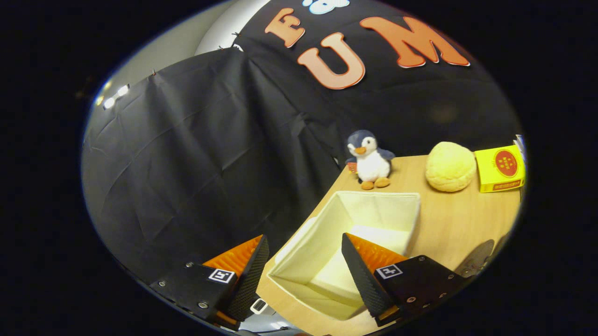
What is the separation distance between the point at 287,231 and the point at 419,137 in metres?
0.898

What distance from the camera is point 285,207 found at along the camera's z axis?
867mm

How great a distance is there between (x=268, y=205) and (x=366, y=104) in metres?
0.771

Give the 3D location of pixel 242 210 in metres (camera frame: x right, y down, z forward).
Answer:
(-0.321, 0.218, 0.739)

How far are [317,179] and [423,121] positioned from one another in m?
0.735

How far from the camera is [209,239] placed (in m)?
0.632

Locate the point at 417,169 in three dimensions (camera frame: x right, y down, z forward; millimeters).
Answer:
(401, -21, 434)

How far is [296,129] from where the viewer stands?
884 millimetres

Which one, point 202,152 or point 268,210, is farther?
point 268,210

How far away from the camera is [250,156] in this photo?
0.777m

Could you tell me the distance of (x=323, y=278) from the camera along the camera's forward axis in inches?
11.38

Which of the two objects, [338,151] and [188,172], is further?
[338,151]

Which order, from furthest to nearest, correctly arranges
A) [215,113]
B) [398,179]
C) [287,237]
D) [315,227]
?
[287,237], [215,113], [398,179], [315,227]

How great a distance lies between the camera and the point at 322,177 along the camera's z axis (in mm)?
999

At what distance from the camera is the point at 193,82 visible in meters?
0.587

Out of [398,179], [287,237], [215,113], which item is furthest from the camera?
[287,237]

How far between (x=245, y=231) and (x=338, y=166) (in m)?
0.743

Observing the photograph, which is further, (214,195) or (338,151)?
(338,151)

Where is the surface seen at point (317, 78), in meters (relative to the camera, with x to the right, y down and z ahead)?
(0.072, -0.556, 0.631)

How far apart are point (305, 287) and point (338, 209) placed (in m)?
0.234

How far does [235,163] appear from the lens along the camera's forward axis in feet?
2.423

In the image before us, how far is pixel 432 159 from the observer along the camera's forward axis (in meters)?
0.306

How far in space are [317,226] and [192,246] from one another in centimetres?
75.1
